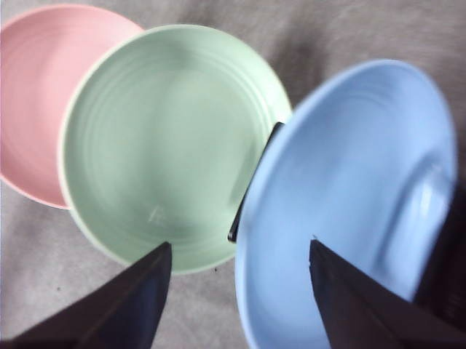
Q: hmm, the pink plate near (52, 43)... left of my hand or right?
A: left
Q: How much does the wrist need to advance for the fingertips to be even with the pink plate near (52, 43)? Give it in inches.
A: 9.0 inches
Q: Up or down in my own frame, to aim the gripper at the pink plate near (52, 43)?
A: up
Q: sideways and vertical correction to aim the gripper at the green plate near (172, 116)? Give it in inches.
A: 2.2 inches left / 0.6 inches up
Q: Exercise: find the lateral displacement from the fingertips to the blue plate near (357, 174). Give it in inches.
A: 3.1 inches right
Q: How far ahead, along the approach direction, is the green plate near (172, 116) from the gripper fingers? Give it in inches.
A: 6.8 inches
